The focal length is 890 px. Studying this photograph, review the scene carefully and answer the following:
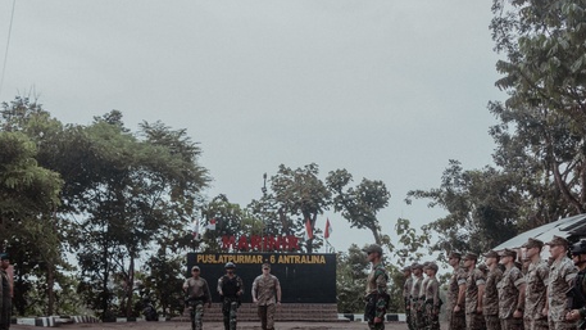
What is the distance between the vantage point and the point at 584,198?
2977 centimetres

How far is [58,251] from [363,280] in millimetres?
13249

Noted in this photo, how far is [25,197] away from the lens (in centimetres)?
2513

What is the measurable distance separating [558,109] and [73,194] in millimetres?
16880

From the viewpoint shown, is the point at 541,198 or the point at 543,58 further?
the point at 541,198

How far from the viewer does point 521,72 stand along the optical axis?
23.7 meters

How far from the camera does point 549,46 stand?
871 inches

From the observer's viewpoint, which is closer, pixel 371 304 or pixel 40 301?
pixel 371 304

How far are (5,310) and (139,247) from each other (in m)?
16.8

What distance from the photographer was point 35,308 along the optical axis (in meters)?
27.9

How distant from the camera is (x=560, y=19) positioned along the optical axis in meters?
23.7

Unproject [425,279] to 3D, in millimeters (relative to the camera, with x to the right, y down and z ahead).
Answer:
(2649, 2306, 17967)

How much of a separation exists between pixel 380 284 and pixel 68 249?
71.5 ft

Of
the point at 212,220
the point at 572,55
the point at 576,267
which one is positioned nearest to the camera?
the point at 576,267

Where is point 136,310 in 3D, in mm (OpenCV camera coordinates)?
(-5548, 5135, 30993)

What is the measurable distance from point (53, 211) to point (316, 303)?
941 cm

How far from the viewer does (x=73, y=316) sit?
28.1 metres

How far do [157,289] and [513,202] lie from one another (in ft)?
44.3

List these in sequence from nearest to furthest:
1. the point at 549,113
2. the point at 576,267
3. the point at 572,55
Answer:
the point at 576,267 < the point at 572,55 < the point at 549,113

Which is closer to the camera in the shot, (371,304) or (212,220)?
(371,304)

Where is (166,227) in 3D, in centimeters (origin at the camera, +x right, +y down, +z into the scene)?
(-459, 227, 3168)

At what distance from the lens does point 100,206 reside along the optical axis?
103 ft

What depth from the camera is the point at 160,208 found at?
105 feet
